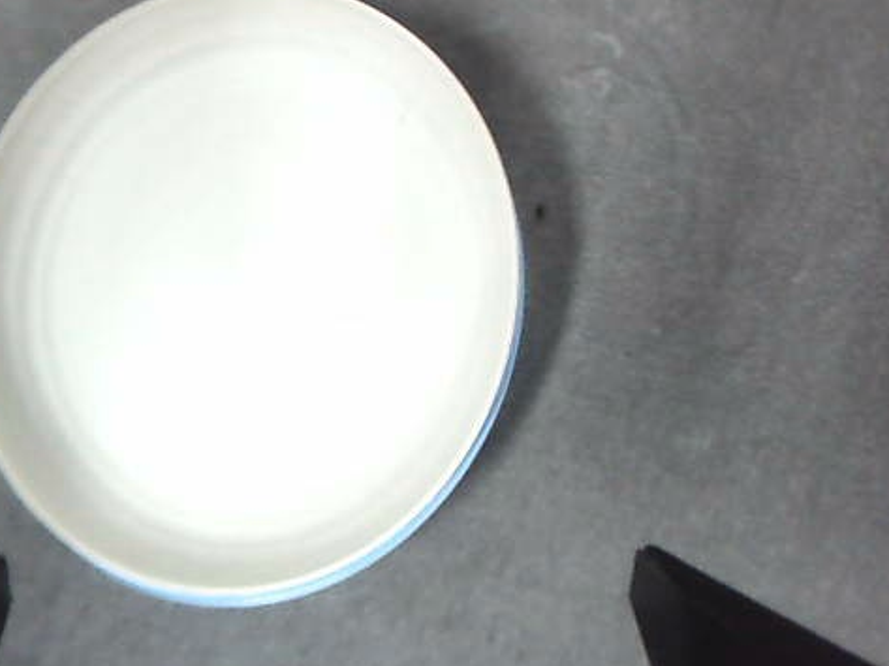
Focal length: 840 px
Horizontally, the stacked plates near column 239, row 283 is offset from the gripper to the left.
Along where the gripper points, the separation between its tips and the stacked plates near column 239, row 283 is 196 millimetres.
